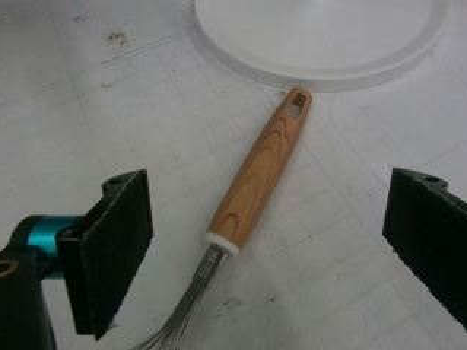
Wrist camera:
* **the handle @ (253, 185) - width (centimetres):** 2.2
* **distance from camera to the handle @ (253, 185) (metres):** 0.171
